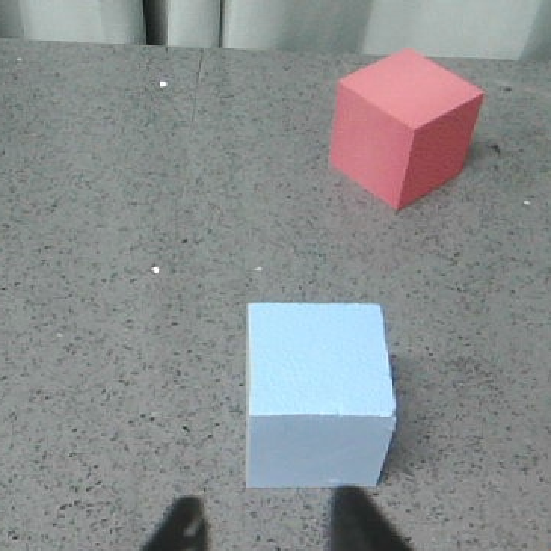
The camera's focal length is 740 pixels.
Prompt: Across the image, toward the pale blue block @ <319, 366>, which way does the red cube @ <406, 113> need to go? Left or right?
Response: Left

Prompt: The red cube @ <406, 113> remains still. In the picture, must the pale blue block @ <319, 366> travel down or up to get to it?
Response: Up

